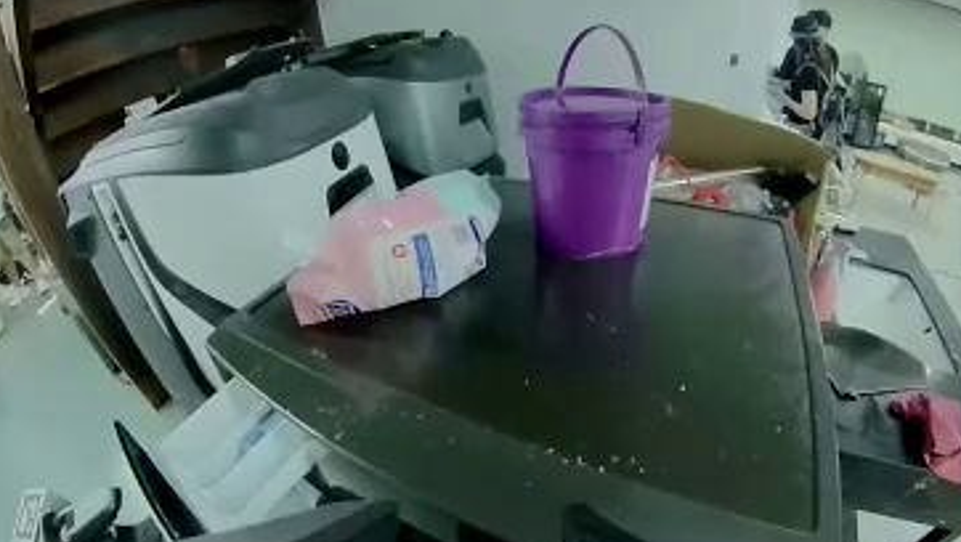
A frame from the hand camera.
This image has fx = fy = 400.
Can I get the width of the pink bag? about 102 mm
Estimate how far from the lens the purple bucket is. about 381 mm
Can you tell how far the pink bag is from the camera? about 366 mm
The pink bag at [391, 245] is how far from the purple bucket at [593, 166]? about 214 mm
